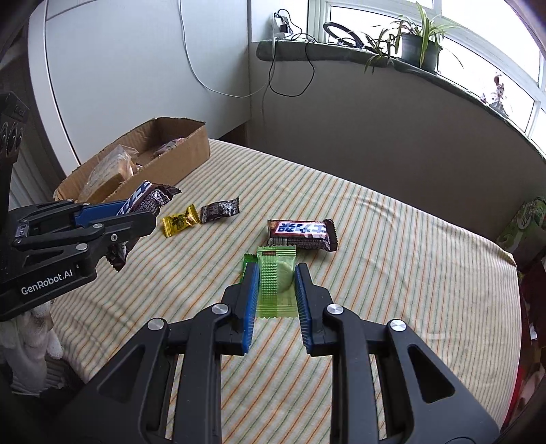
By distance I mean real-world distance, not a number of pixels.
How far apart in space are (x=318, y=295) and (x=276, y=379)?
0.345 feet

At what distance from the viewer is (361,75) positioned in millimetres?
458

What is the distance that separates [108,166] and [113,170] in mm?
21

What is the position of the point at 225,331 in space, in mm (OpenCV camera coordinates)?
(-19, 44, 69)

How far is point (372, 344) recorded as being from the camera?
0.062 m

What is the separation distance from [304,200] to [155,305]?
215 mm

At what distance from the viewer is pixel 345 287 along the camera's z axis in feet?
0.623

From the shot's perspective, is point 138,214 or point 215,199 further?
point 215,199

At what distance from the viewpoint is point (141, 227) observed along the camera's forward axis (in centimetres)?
12.5

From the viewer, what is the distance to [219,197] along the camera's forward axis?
272 mm

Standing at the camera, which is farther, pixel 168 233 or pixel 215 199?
pixel 215 199

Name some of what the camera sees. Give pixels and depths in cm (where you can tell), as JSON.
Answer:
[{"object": "cardboard box", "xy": [177, 157], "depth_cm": 26.6}, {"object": "green bag", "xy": [529, 222]}, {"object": "pale green packet", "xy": [276, 283], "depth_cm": 11.7}]

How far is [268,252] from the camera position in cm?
12.9

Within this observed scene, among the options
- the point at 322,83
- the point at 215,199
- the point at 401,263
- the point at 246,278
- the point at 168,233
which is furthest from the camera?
the point at 322,83

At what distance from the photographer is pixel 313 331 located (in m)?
0.070

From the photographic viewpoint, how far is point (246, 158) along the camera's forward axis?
332mm

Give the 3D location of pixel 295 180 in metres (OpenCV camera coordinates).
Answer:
(0.030, -0.051, 0.298)

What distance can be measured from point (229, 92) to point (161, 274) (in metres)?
0.619
